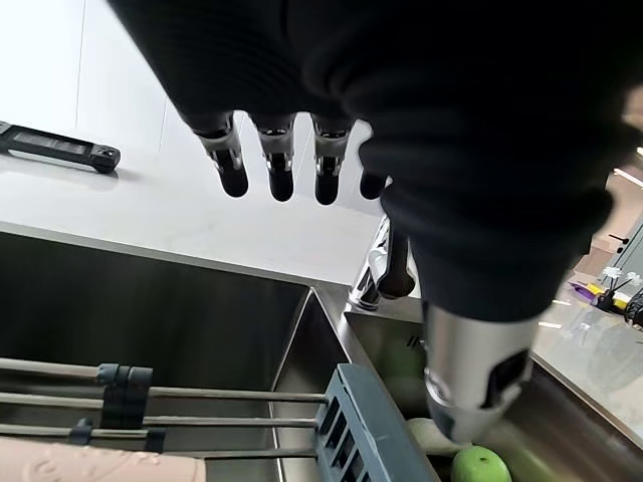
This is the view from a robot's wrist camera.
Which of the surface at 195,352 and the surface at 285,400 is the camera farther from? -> The surface at 195,352
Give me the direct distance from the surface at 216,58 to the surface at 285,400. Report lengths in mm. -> 231 millimeters
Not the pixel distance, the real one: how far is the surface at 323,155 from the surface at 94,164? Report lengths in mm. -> 512 millimeters
